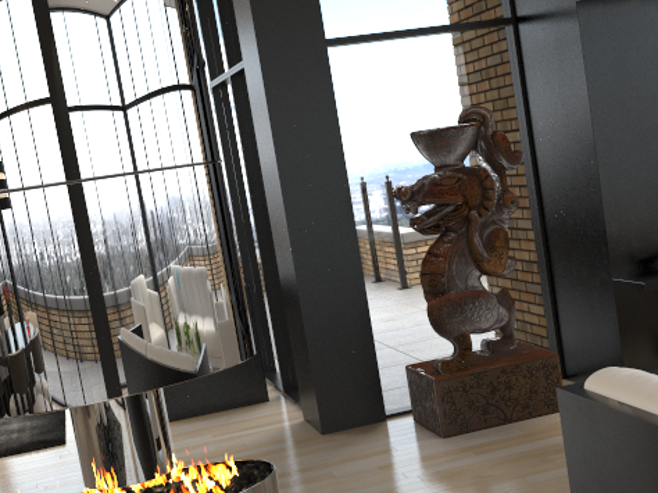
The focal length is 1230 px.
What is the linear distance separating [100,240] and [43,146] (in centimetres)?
28

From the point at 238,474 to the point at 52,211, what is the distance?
1019 mm

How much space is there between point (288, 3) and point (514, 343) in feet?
6.92

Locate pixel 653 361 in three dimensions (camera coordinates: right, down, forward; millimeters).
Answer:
(1650, 586, 6102)

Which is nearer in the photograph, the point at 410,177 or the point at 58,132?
the point at 58,132

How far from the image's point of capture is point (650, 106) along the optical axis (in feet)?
19.8

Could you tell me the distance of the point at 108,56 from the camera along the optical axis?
339 centimetres

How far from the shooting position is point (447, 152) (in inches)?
239

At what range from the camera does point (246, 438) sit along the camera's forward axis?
676cm

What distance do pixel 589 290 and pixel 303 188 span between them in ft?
5.21

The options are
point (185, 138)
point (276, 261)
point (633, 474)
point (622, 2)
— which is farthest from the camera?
point (276, 261)

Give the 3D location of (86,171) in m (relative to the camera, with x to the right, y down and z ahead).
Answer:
(-0.64, -0.20, 3.36)

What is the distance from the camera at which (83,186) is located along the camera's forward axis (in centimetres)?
336

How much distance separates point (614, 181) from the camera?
601cm

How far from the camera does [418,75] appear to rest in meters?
6.67

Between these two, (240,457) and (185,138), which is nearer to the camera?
(185,138)

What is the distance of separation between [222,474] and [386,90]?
3.45 meters

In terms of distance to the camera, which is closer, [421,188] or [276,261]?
[421,188]

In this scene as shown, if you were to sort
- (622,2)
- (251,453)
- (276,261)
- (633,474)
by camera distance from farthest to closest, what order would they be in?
(276,261), (251,453), (622,2), (633,474)

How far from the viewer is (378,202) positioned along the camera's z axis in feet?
21.8

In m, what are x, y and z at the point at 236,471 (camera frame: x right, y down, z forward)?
(-0.28, 0.69, 3.80)

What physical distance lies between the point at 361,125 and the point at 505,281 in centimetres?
119

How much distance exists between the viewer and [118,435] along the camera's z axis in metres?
3.57
